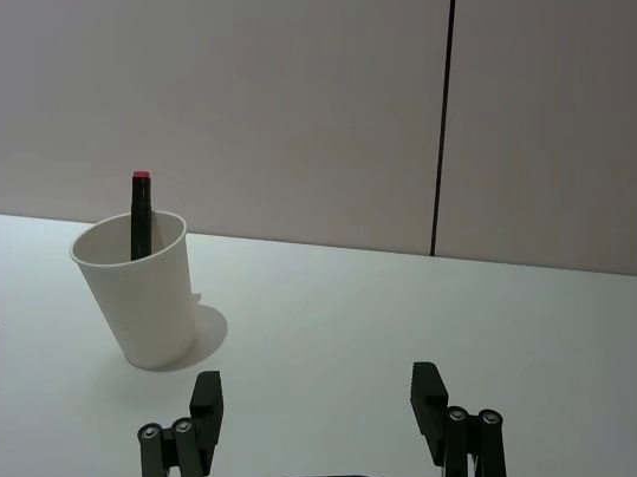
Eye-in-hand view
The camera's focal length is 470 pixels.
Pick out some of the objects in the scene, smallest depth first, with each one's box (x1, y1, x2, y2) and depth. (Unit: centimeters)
1. white paper cup: [71, 211, 195, 370], 35.6 cm
2. black marker: [130, 171, 151, 260], 39.1 cm

